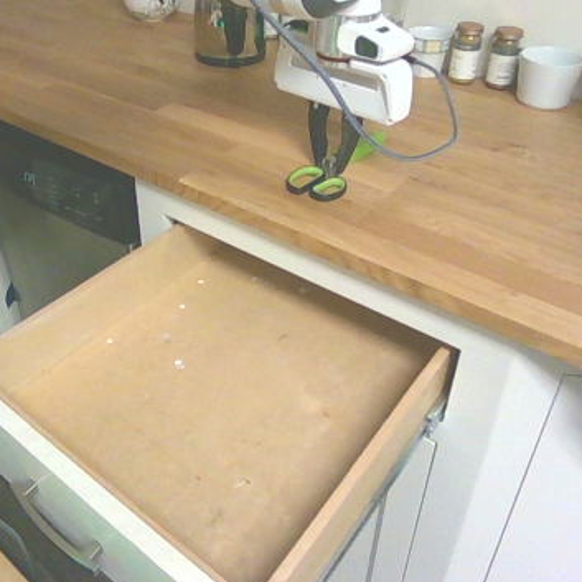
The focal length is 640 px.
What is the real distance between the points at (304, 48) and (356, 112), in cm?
10.9
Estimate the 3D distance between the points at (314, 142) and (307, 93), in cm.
7.2
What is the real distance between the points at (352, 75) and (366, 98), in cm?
3.5
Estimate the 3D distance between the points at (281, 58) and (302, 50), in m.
0.042
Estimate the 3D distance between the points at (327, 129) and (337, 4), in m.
0.232
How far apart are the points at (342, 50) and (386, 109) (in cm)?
8.9
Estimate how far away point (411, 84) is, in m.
0.766
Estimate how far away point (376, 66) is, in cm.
74.8
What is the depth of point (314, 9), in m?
0.674
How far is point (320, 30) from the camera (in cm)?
76.8
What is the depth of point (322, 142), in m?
0.885
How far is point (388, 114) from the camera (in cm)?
76.8
